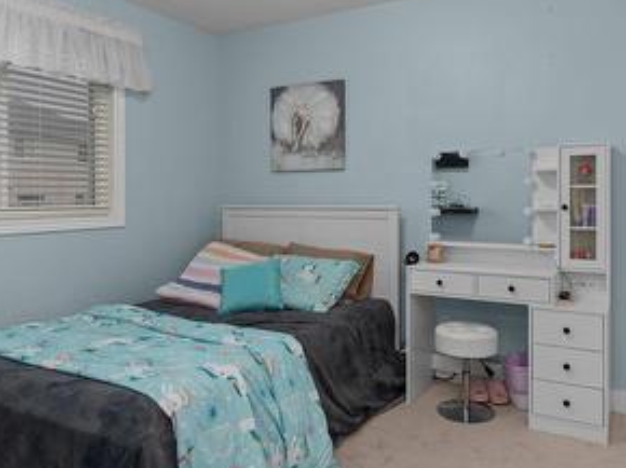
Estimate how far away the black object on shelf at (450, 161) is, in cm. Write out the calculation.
Edges: (432, 161), (470, 160)
Real size ≈ 24.3 cm
Apparent size = √((470 - 432)² + (161 - 160)²) = 38 px
Focal length ≈ 540 px
Depth = focal length · real size / apparent size = 540 · 24.3 / 38 = 345.3 cm
